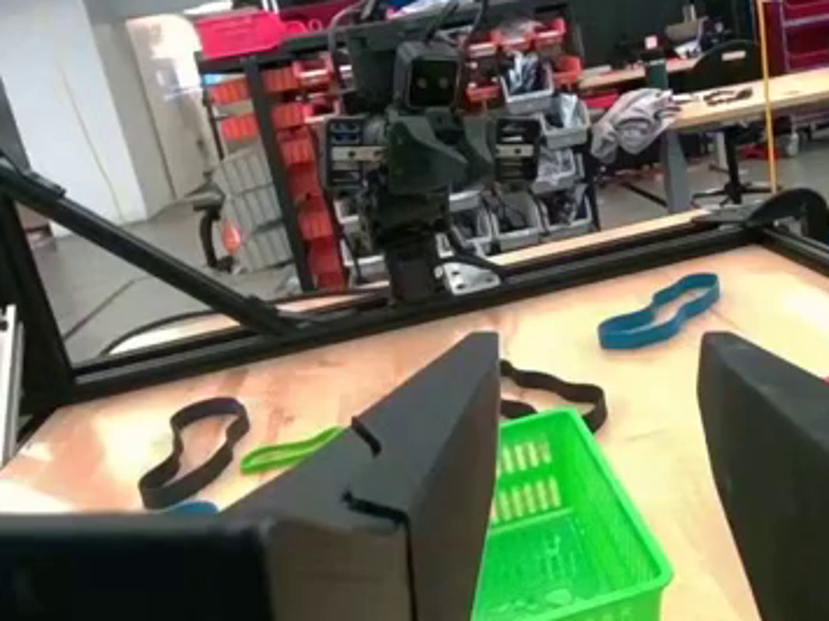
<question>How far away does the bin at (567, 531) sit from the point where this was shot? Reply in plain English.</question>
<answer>The camera is 39.9 centimeters from the bin at (567, 531).</answer>
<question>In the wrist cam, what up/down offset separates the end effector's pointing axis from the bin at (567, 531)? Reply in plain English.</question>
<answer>Offset is 23.5 centimeters down.</answer>
